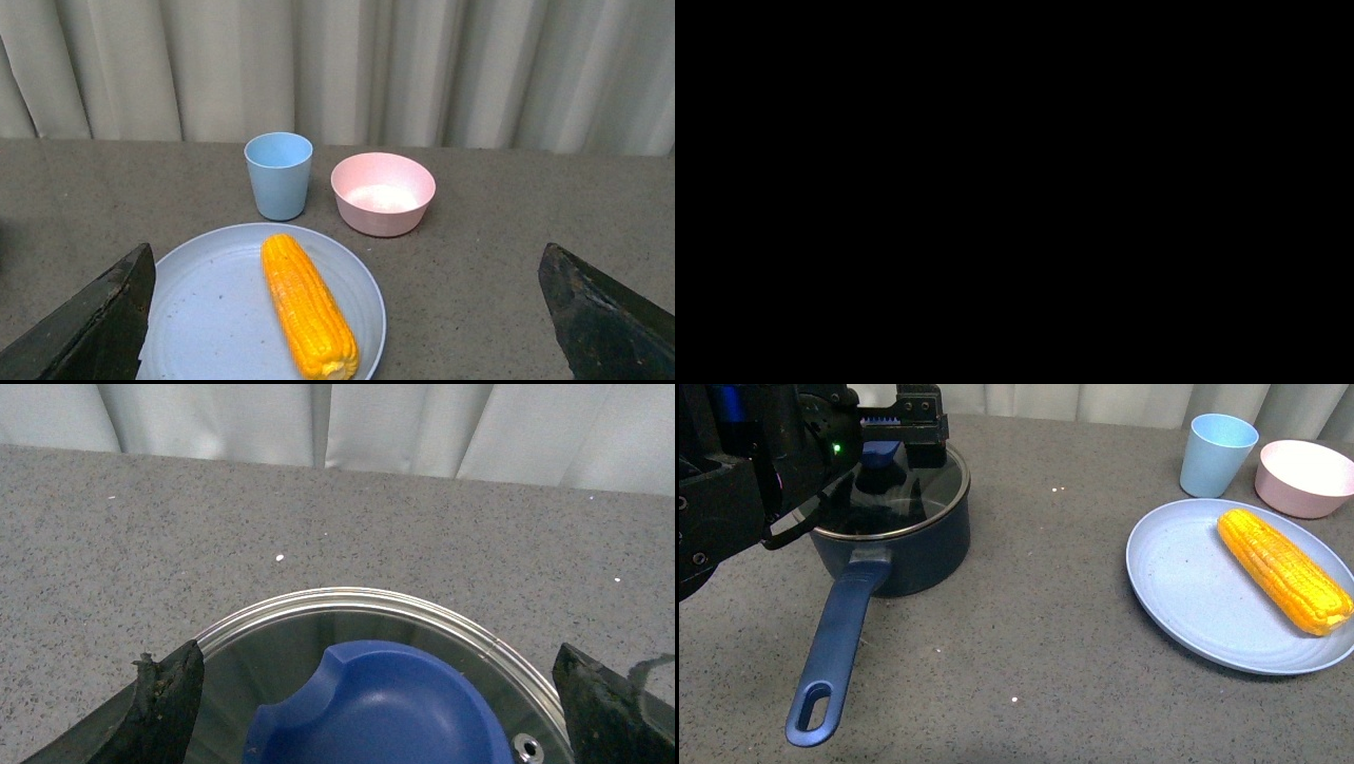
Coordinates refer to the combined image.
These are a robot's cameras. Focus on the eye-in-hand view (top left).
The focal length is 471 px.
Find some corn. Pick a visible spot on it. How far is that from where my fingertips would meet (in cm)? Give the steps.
Where the fingertips would meet: pixel (335, 255), depth: about 10.0 cm
Corn: pixel (309, 309), depth: about 38.0 cm
Ahead = object depth - fingertip depth = 38.0 - 10.0 = 28.0 cm
Right of the fingertips: about 0.1 cm
Down from the fingertips: about 10.7 cm
Straight-line distance = sqrt(ahead^2 + right^2 + down^2) = sqrt(28.0^2 + 0.1^2 + 10.7^2) = 30.0 cm
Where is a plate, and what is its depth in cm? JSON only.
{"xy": [205, 334], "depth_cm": 41.1}
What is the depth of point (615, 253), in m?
0.502
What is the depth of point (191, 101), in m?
0.683
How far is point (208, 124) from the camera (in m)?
0.701
